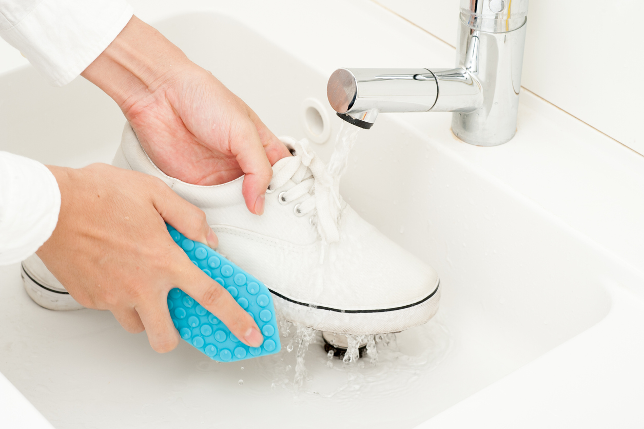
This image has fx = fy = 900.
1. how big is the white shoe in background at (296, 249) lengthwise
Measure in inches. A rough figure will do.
About 10 inches.
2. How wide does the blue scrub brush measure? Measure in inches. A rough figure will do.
About 2 inches.
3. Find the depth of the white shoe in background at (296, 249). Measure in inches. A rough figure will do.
About 22 inches.
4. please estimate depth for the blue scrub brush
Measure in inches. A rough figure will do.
About 21 inches.
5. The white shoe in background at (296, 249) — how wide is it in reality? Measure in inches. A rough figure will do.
About 4 inches.
